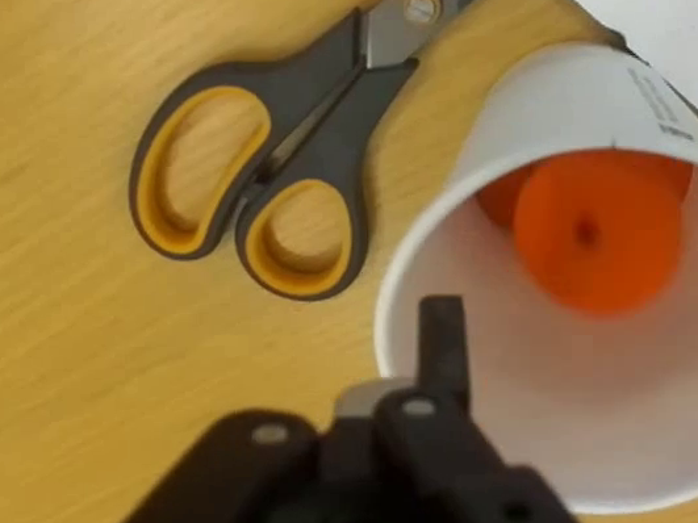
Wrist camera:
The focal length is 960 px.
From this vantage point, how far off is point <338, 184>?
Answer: 29.0cm.
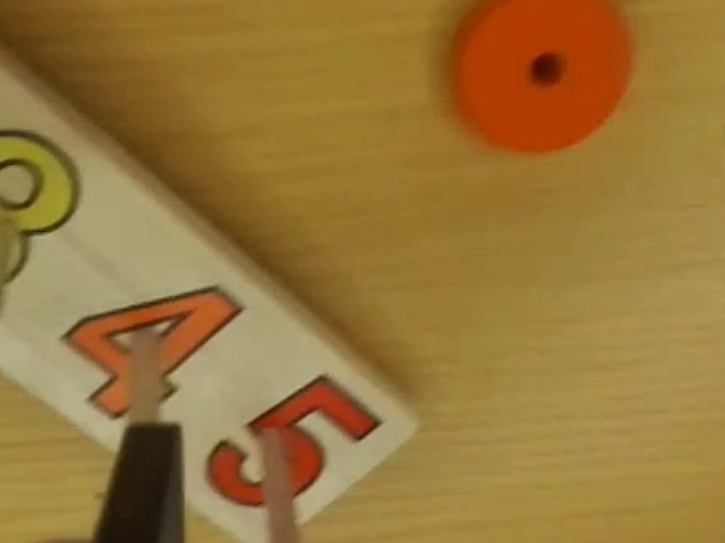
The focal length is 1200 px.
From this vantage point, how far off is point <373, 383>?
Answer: 27.6cm.
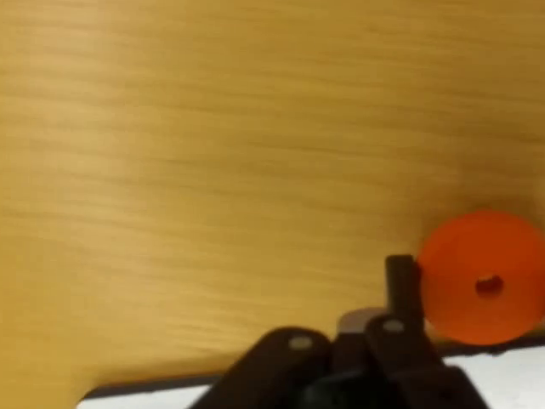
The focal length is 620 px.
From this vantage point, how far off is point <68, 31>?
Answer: 18.0cm.
